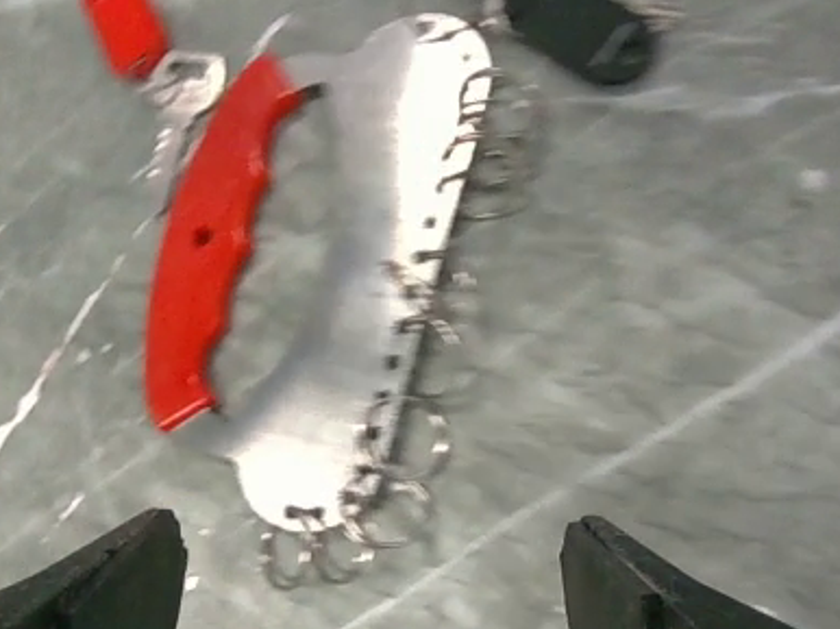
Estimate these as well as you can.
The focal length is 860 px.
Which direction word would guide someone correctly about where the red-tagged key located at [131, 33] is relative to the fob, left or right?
left
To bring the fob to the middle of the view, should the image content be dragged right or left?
left
